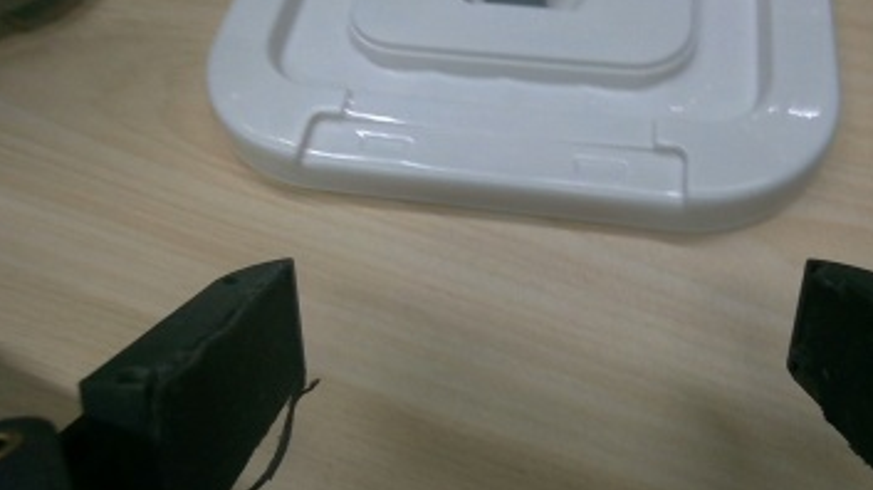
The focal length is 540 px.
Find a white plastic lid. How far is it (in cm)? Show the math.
Position in the image: (520, 105)
Edges: (208, 90), (837, 90)
Span in pixels = 837 - 208 = 629 px
Physical span ≈ 16.0 cm
Depth = focal length · physical span / span in pixels = 540 · 16.0 / 629 = 13.7 cm
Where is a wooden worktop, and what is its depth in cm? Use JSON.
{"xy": [495, 365], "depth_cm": 11.9}
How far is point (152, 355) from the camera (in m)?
0.060
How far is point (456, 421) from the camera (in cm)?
11.5
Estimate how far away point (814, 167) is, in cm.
12.5
